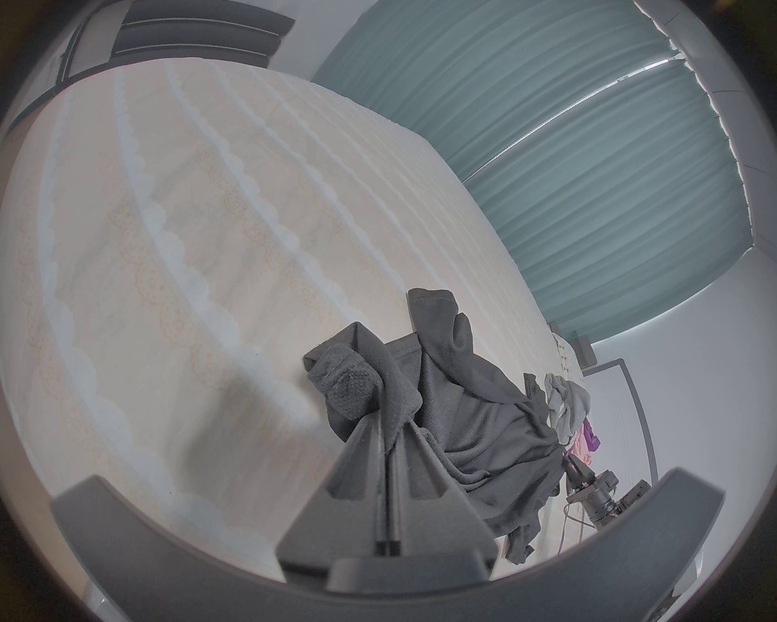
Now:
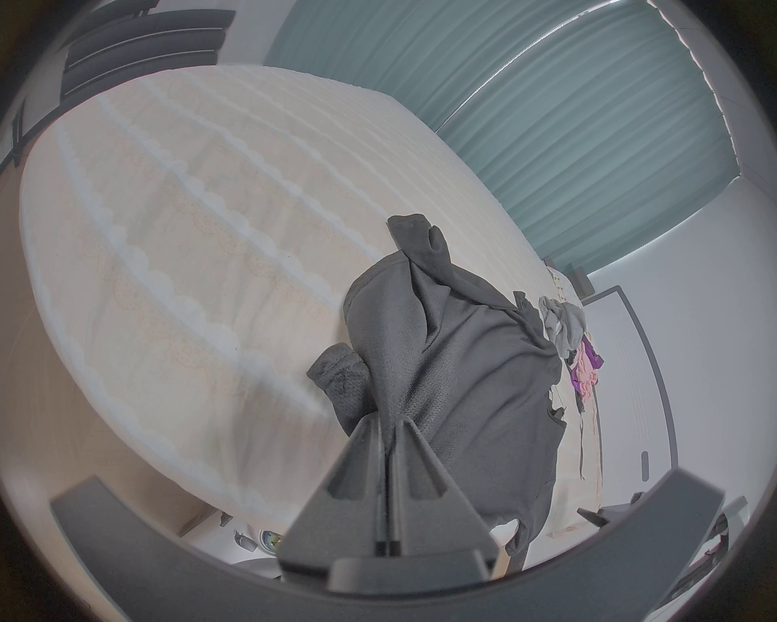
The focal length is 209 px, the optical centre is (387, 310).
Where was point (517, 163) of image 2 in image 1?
[538, 225]
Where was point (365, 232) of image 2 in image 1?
[372, 313]
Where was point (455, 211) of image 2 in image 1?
[477, 278]
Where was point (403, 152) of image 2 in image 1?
[432, 202]
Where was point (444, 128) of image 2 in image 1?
[472, 179]
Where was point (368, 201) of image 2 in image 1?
[384, 267]
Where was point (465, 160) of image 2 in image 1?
[488, 216]
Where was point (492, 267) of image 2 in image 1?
[507, 347]
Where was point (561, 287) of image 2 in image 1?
[564, 356]
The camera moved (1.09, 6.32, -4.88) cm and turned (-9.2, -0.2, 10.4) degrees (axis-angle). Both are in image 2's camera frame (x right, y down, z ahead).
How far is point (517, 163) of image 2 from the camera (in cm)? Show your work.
Same point in image 1: (538, 225)
Lens distortion: too large to triangulate
Estimated depth ~ 111.3 cm
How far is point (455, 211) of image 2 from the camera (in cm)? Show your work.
Same point in image 1: (477, 278)
Lens distortion: too large to triangulate
Estimated depth ~ 43.1 cm
